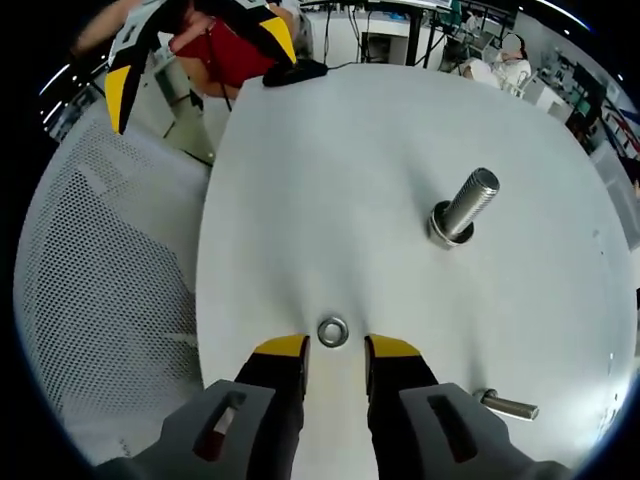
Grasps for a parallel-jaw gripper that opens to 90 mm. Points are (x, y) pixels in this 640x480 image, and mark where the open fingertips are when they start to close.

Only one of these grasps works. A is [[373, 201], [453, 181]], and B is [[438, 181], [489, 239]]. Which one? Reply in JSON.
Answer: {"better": "B", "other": "slips"}

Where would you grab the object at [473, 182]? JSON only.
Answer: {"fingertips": [[441, 187], [486, 230]]}

